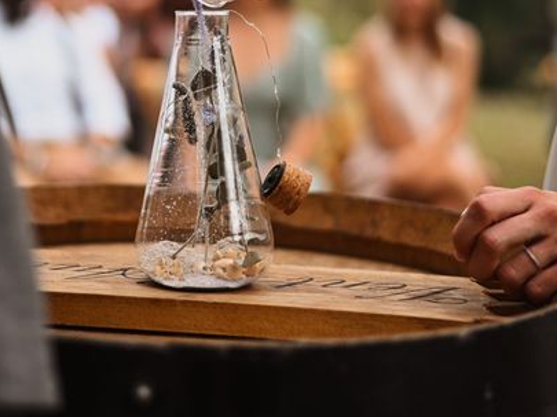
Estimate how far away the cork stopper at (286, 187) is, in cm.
119.8
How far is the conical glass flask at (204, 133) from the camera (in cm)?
118.0
